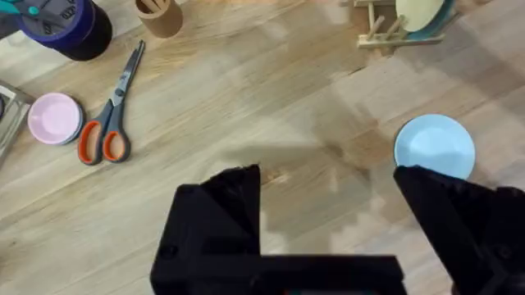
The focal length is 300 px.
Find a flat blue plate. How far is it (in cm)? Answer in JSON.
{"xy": [434, 147], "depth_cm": 44.0}
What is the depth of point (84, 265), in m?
0.45
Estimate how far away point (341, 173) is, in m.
0.45
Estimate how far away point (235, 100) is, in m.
0.46
